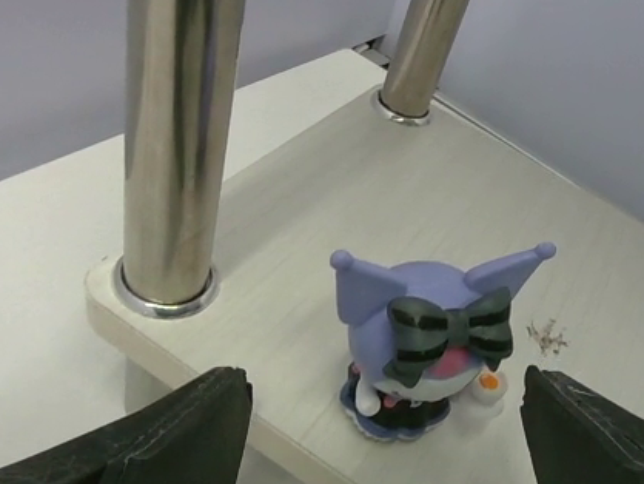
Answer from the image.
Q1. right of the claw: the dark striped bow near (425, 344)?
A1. Yep

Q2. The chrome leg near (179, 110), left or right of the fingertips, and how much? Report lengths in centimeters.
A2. 4.4 cm to the left

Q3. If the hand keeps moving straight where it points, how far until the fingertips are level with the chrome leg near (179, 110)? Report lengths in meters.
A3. ~0.035 m

